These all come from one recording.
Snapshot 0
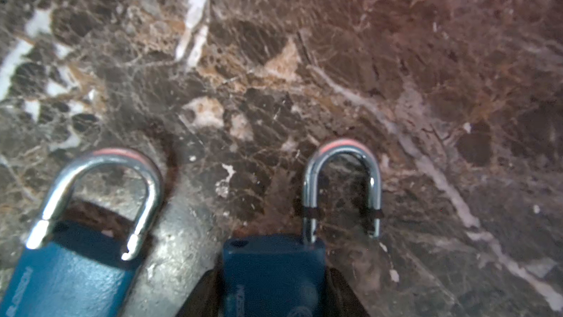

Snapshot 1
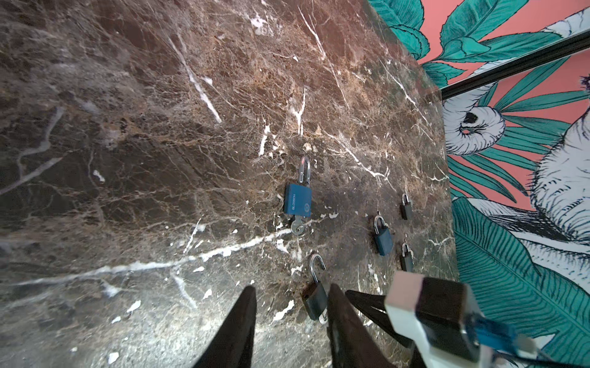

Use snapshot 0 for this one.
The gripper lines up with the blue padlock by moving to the left.
